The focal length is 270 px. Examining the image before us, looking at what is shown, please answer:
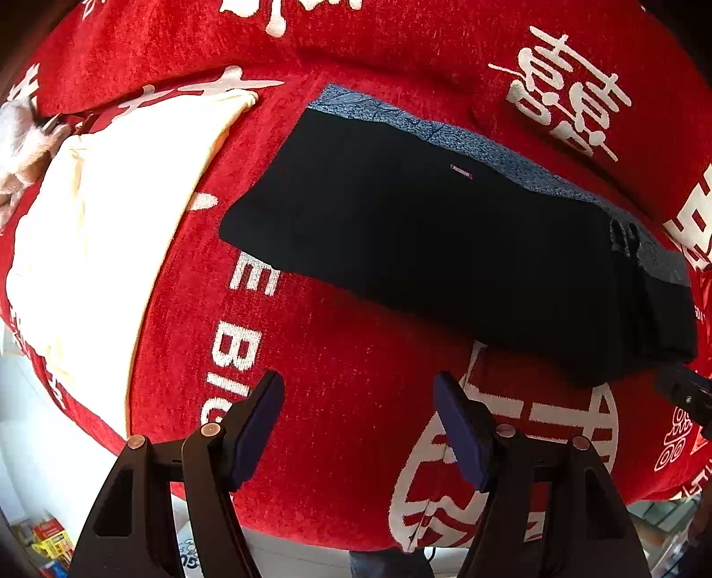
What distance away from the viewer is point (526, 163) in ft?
0.714

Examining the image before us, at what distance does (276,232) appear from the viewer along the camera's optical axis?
0.179 m

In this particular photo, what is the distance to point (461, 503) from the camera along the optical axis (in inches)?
7.25

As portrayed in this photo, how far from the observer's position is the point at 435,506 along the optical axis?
0.616ft

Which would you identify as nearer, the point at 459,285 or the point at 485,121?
the point at 459,285

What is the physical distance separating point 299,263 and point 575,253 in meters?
0.259

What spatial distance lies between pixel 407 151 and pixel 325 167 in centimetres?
6.9

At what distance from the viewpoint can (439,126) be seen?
19.8 cm

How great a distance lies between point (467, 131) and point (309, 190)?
0.156 meters

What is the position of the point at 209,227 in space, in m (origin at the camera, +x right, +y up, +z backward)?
(-0.123, 0.063, -0.196)

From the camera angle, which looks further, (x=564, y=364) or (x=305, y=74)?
(x=305, y=74)

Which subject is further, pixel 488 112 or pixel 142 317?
pixel 488 112

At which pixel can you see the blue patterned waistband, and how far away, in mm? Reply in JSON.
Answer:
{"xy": [491, 161], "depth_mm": 210}

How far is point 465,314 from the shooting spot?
0.616 ft

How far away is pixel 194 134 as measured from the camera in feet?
0.673

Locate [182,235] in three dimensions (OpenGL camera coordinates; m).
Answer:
(-0.150, 0.058, -0.193)

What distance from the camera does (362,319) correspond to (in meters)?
0.194

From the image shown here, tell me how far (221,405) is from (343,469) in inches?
4.03
